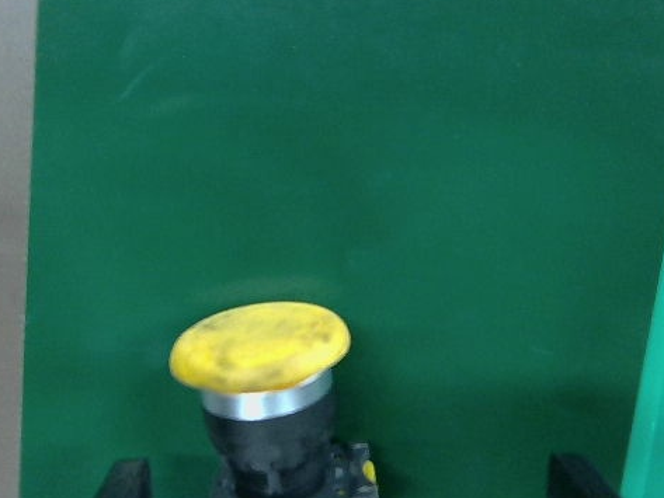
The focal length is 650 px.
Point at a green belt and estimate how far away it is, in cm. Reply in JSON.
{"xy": [407, 111], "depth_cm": 14.5}
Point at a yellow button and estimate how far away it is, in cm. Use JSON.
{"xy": [261, 347], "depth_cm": 14.4}
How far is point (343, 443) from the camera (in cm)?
15.7
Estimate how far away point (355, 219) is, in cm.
14.8
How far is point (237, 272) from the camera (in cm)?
15.0
